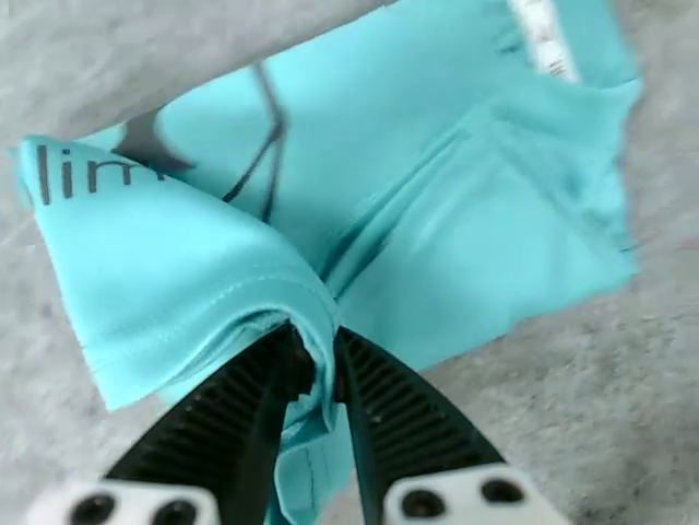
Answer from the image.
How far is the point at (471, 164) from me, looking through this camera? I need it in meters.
0.173 m

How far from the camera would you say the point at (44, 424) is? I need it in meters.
0.217 m

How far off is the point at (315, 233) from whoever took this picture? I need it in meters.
0.175 m

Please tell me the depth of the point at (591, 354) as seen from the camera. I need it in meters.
0.219 m

